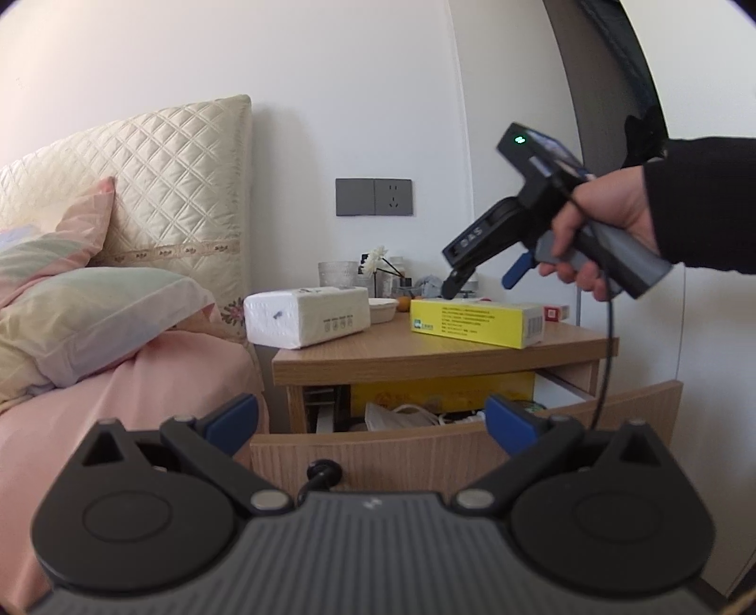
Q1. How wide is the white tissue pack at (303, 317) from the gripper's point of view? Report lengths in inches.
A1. The white tissue pack at (303, 317): about 2.3 in.

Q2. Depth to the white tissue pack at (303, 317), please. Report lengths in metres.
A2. The depth is 0.346 m.

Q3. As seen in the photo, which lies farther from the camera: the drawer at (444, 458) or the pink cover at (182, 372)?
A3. the pink cover

